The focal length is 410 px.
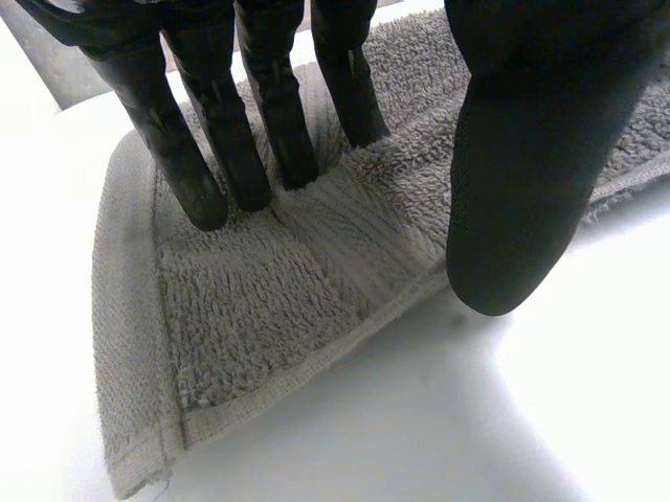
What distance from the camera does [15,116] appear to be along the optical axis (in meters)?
0.465

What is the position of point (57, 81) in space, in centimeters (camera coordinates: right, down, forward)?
(-38.6, -24.1, 56.4)

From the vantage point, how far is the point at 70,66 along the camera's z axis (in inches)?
22.02

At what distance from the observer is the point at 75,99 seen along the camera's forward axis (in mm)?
579

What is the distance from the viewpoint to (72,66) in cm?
56.0

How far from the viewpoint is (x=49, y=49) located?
0.544m

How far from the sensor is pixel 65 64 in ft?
1.826

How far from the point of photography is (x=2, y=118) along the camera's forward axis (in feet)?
1.449

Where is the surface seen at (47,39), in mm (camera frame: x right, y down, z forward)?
(-381, -285, 538)

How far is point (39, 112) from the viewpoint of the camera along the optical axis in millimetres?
513

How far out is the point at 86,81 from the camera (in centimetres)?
57.2
